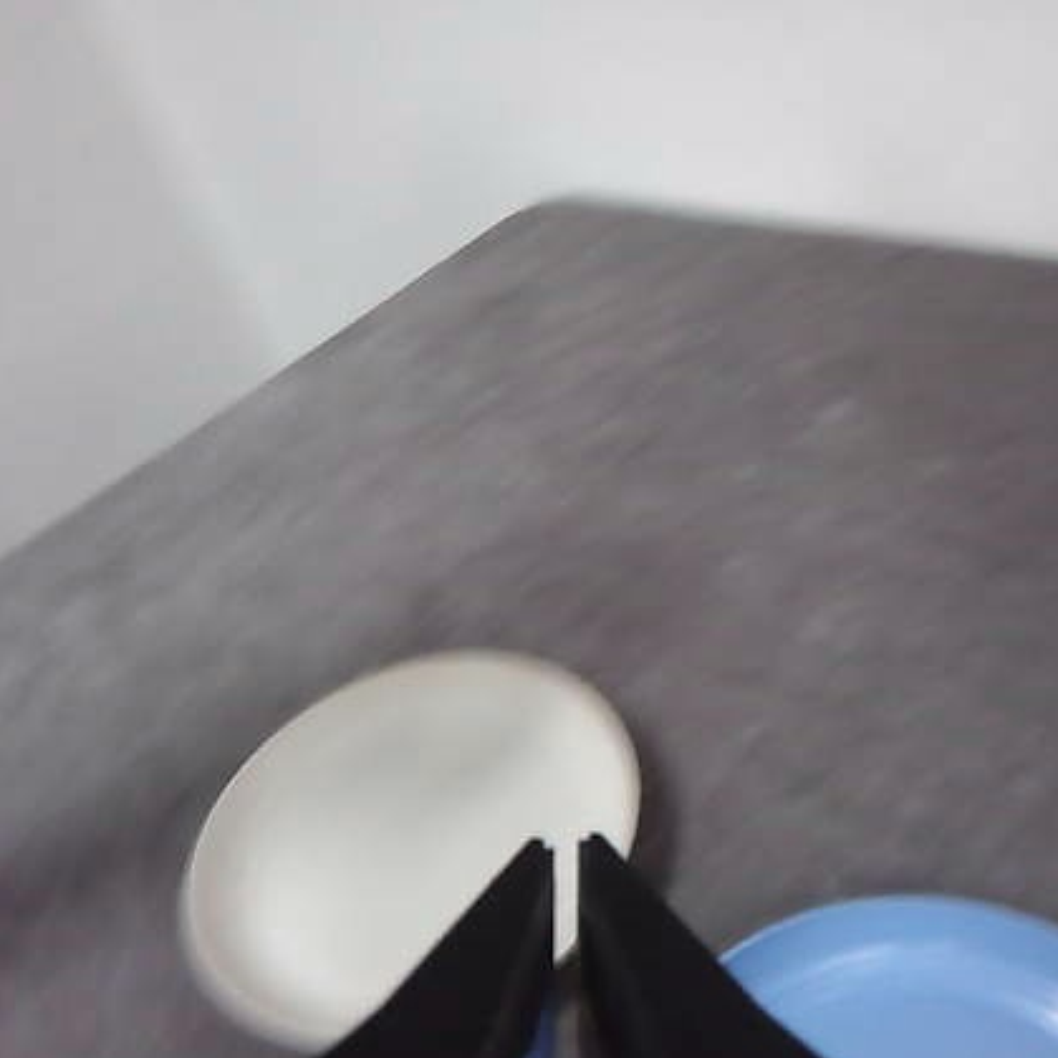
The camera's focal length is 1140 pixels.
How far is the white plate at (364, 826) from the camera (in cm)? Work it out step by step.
True size ≈ 20.1 cm
Opposite edges: (183, 921), (632, 752)
Apparent size = sqrt((632 - 183)^2 + (921 - 752)^2) = 480 px
Depth = focal length * true size / apparent size = 1140 * 20.1 / 480 = 47.7 cm
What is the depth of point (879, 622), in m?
0.54
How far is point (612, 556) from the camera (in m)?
0.62
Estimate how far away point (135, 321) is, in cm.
140.3
